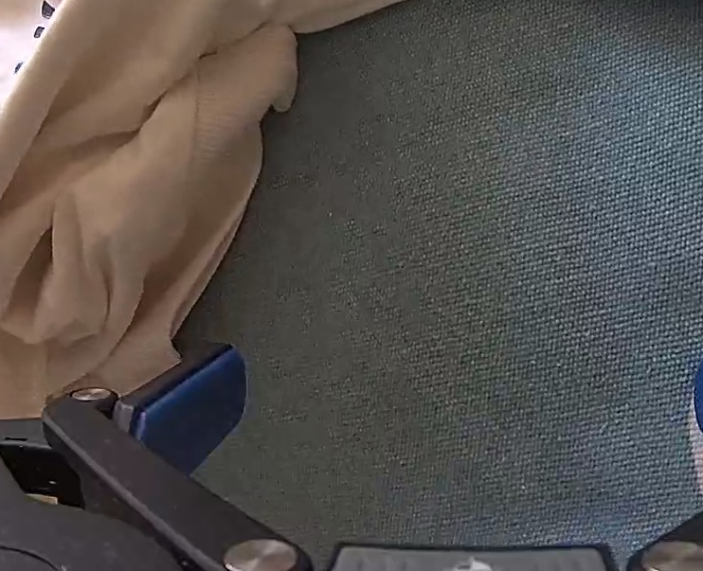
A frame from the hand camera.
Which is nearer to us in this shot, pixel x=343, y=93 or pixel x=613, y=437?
pixel x=613, y=437
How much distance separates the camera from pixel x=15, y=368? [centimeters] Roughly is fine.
20
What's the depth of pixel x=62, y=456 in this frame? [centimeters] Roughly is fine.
9
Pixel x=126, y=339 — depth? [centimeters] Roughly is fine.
20
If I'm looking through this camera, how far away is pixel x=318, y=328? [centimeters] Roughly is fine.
20
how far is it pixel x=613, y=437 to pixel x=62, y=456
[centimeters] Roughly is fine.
12
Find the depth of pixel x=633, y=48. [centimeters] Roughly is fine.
16
